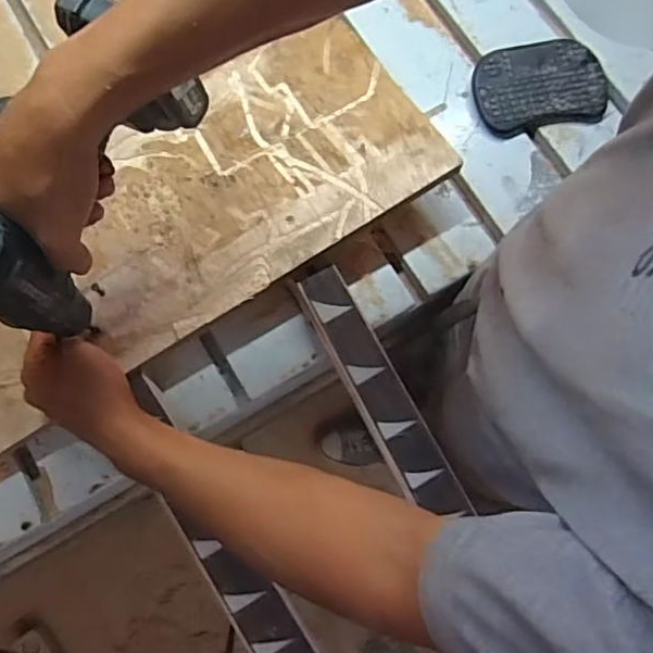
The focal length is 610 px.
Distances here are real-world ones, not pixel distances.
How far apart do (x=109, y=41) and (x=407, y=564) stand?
1.047 ft

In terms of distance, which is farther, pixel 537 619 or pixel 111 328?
pixel 111 328

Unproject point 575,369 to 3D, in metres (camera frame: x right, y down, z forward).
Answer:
(0.121, 0.021, 0.320)

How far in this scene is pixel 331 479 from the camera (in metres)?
0.419

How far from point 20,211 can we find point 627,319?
31.6 centimetres

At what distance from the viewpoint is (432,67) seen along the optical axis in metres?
0.688

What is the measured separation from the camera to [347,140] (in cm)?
59.2

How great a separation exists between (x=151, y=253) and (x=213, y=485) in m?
0.252

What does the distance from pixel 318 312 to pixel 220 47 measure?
1.021ft

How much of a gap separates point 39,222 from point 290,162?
296 millimetres

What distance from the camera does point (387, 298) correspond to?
0.629 metres

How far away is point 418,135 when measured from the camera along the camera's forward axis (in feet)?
1.933

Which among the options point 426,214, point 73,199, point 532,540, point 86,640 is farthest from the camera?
point 86,640

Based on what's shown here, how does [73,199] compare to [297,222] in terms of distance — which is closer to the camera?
[73,199]

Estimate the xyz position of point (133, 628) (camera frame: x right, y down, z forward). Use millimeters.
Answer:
(-402, 621, 1252)

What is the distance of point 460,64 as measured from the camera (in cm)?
69.0

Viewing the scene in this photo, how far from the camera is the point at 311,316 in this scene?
1.934 ft

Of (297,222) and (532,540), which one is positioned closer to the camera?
(532,540)

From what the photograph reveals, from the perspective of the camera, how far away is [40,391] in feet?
1.541

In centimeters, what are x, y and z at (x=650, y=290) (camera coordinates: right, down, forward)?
(13.1, -1.5, 26.8)

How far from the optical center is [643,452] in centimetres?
25.9

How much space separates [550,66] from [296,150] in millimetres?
300

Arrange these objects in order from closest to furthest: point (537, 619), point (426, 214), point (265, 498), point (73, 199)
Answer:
point (537, 619) < point (73, 199) < point (265, 498) < point (426, 214)
